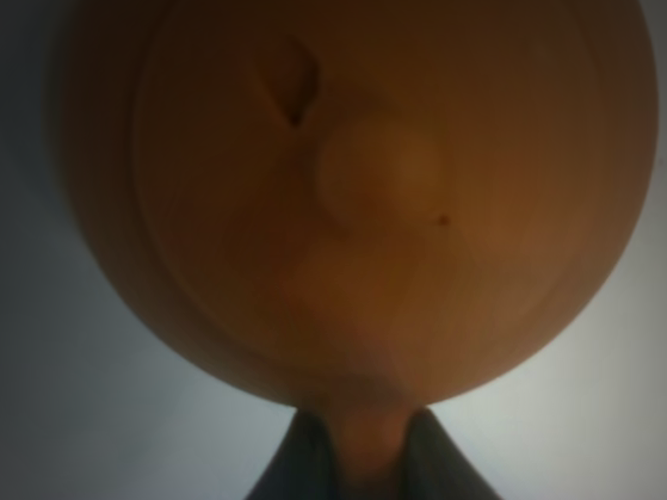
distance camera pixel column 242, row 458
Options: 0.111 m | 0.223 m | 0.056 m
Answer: 0.223 m
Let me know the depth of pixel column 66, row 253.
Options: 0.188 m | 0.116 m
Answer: 0.188 m
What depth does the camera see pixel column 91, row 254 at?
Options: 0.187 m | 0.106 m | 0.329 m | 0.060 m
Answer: 0.187 m
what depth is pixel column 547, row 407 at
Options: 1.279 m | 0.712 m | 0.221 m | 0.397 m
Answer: 0.221 m
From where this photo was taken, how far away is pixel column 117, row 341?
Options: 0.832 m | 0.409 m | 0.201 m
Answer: 0.201 m
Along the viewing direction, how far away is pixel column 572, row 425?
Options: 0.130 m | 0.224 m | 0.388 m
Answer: 0.224 m
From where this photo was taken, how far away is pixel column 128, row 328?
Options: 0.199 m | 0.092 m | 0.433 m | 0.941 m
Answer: 0.199 m
